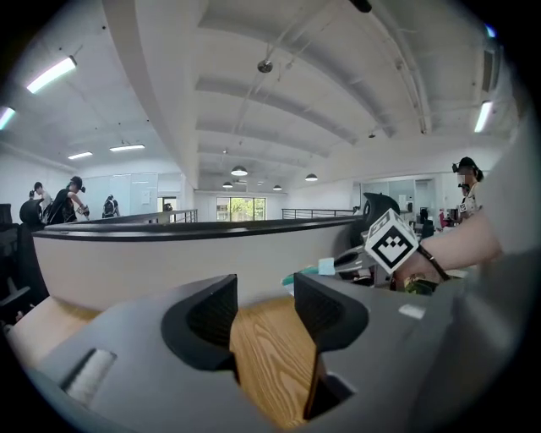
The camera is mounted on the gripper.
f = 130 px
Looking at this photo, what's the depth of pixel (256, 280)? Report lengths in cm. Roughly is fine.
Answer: 39 centimeters
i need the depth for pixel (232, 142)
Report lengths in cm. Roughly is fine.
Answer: 453 centimeters
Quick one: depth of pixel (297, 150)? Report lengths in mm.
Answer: 5346 millimeters
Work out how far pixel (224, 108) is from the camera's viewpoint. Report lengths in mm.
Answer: 2806 millimeters
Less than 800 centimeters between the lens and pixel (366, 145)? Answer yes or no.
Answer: Yes
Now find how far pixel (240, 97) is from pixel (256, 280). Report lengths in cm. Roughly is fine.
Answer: 375 centimeters
